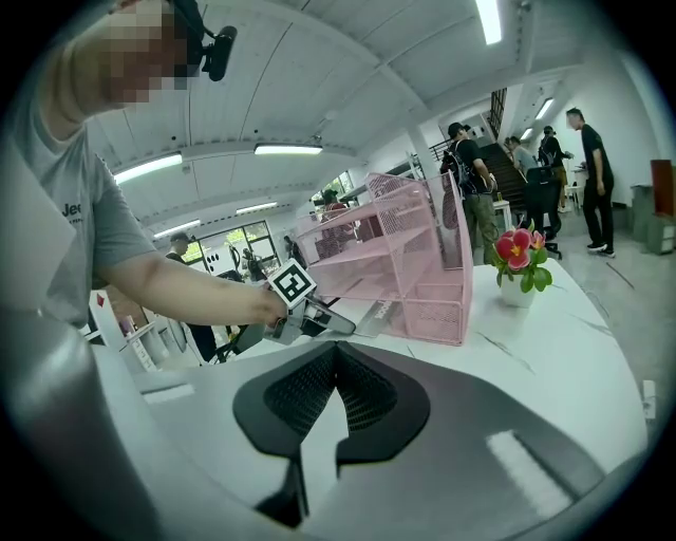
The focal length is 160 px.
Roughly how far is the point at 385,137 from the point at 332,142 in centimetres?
113.9

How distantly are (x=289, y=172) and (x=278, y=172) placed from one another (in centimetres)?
31.9

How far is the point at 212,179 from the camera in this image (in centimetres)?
241.4

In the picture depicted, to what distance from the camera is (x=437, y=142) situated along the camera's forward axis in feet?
18.435

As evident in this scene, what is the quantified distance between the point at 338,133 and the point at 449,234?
331.7 cm

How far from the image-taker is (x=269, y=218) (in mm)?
5490

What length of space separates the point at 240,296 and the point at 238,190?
426.8 cm

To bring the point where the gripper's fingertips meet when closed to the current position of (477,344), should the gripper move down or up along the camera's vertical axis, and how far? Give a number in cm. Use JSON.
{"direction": "down", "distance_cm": 6.6}

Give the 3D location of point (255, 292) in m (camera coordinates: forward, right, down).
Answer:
(0.302, -0.170, 0.054)

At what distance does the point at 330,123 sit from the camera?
2191 mm

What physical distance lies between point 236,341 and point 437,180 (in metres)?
1.115

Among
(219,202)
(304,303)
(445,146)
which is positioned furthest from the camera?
(445,146)

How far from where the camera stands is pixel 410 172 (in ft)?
7.988

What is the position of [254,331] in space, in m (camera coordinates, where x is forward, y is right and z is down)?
(0.858, -0.508, 0.394)

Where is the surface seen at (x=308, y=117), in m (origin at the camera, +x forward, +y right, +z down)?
(1.915, -0.453, -2.282)

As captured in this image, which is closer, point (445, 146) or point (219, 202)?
point (219, 202)

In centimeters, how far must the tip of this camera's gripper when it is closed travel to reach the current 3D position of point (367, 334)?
23.9

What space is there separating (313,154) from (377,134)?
1.486 metres

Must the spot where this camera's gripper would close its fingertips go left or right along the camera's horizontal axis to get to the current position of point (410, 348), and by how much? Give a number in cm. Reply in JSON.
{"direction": "right", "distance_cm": 12.8}

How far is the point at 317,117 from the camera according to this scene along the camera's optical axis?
196.5 centimetres

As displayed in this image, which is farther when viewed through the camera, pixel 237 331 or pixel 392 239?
pixel 237 331

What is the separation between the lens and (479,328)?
0.676 ft

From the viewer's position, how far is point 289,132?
6.960 feet

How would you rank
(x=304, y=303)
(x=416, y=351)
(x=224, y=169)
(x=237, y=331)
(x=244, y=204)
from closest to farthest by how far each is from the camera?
(x=416, y=351) < (x=304, y=303) < (x=237, y=331) < (x=224, y=169) < (x=244, y=204)

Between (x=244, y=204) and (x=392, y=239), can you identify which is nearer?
(x=392, y=239)

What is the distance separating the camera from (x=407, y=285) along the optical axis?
246 mm

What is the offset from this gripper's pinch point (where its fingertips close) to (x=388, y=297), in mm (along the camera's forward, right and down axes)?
(160, 93, 2)
